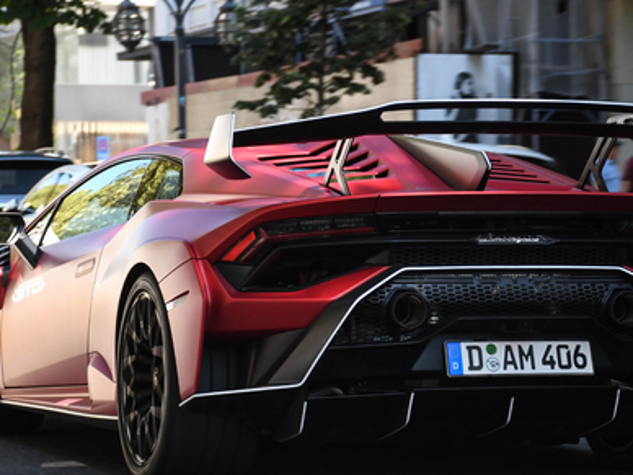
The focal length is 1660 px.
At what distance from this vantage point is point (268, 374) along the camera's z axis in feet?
17.1

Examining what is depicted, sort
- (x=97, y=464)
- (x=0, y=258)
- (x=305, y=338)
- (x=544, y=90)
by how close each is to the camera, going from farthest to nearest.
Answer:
(x=544, y=90), (x=0, y=258), (x=97, y=464), (x=305, y=338)

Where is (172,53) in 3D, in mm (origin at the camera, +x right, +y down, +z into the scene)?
(-3541, -4522, 40976)

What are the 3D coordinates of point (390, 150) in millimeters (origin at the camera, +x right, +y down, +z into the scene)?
(274, -319, 6137)

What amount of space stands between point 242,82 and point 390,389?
2544cm

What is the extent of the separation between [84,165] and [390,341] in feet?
39.3

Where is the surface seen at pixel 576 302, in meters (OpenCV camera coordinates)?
(0.85, 0.21, 5.39)

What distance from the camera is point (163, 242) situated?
554 centimetres

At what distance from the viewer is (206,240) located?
5.29 meters

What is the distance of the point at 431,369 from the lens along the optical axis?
5.22 m

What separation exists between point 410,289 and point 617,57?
57.3 feet

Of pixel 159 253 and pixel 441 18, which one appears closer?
pixel 159 253

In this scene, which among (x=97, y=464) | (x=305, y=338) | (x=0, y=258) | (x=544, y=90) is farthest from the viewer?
(x=544, y=90)

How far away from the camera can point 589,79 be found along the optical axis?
22670mm

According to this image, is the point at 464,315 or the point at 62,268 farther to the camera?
the point at 62,268

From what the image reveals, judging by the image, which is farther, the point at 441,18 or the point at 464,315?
the point at 441,18

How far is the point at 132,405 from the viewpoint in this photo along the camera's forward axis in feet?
18.9

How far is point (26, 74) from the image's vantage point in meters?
28.3

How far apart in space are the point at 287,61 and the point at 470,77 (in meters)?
3.72

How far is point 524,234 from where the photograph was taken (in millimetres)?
5346

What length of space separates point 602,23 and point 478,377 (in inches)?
699

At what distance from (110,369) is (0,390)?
1436mm

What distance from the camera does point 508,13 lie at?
77.6 feet
